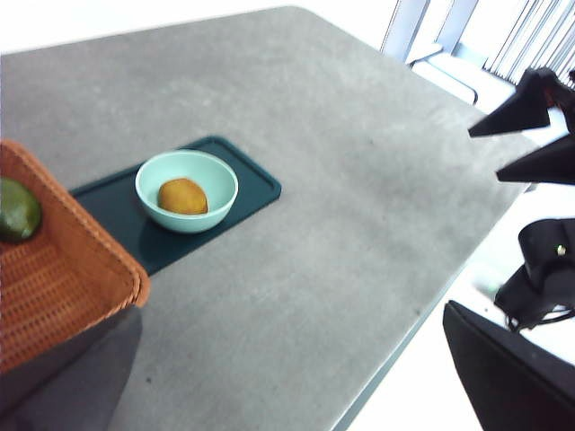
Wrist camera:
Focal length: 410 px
Would turning the camera left swing it toward or away from the green fruit at (x=21, y=211)?
(a) toward
(b) away from
a
Which way should the gripper drift, left or right, to steer clear of the wicker basket at (x=66, y=278)?
(a) right
(b) left
a
When packing items in order from the camera's right side to its left side, would the gripper be packed before the green fruit at (x=21, y=211)?
(a) no
(b) yes
b
